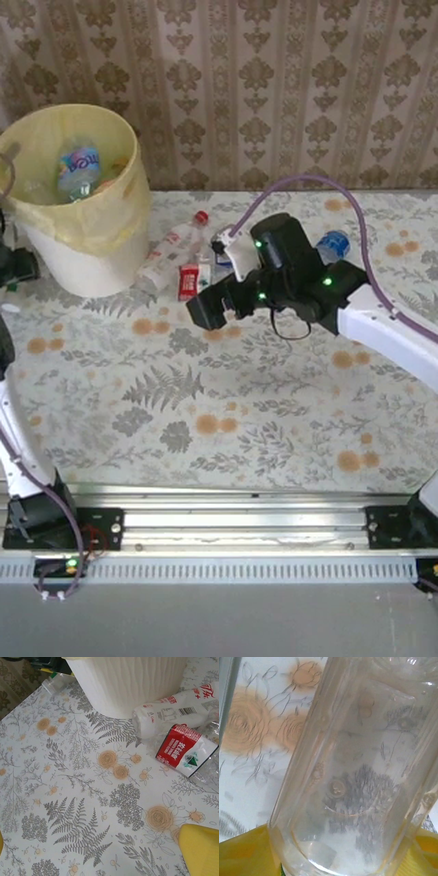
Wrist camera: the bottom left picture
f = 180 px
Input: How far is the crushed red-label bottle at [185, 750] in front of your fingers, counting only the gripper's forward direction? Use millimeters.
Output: About 177 mm.
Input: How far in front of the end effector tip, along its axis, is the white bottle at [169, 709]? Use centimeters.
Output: Something like 26.5 cm.
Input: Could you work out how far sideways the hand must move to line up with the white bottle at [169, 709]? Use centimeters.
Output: Approximately 14.8 cm to the right.
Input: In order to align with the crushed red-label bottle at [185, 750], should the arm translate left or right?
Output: For the crushed red-label bottle at [185, 750], it's right.
